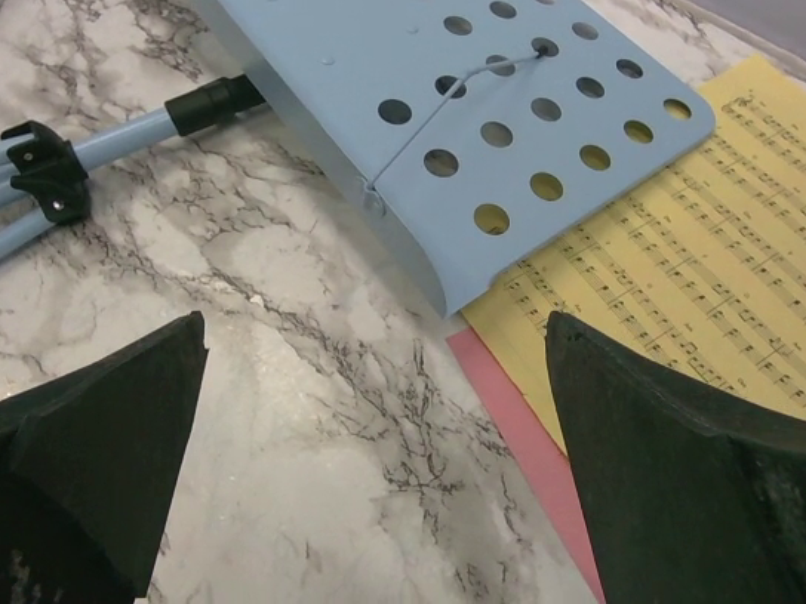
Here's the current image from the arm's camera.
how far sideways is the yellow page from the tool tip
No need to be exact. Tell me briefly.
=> Probably 192 mm to the right.
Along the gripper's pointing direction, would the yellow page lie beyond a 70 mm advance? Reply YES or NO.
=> YES.
